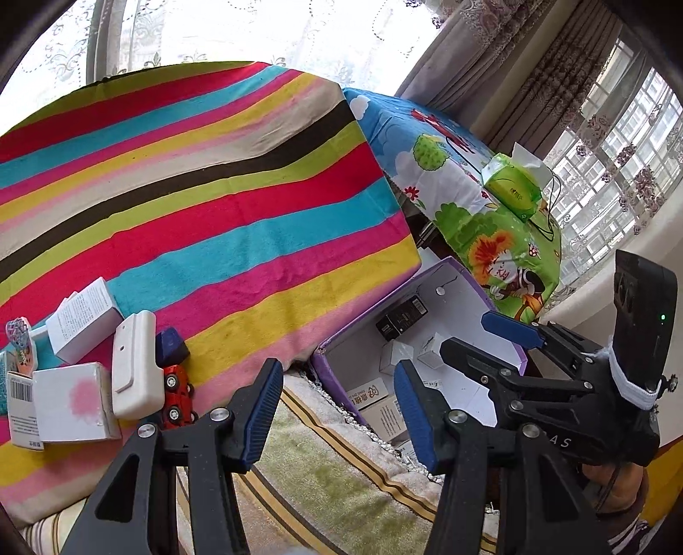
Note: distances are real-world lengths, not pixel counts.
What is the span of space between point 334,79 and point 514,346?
0.794 metres

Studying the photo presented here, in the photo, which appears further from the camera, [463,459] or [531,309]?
[531,309]

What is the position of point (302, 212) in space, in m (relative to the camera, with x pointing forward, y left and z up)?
(0.363, 0.049, 0.118)

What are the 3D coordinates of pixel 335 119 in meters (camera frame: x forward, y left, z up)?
(0.376, 0.003, 0.300)

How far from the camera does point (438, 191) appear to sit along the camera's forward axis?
499 millimetres

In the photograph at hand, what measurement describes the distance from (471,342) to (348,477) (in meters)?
0.397

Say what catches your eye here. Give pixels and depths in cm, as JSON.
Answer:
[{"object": "toy car", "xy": [176, 395], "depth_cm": 16.6}, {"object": "striped blanket", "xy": [222, 222], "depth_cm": 30.5}]

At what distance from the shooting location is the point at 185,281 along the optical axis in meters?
0.246

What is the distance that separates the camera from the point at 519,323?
176 mm

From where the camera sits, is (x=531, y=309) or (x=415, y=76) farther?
(x=415, y=76)

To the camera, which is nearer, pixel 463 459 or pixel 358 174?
pixel 463 459

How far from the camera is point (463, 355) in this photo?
5.72 inches

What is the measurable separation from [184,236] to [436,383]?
41.9 centimetres

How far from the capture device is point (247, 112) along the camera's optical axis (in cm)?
40.2

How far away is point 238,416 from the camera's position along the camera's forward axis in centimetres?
7.5

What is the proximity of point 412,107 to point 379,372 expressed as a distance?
2.548 ft

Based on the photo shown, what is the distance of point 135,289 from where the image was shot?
0.220 metres

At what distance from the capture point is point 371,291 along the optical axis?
1.073 ft
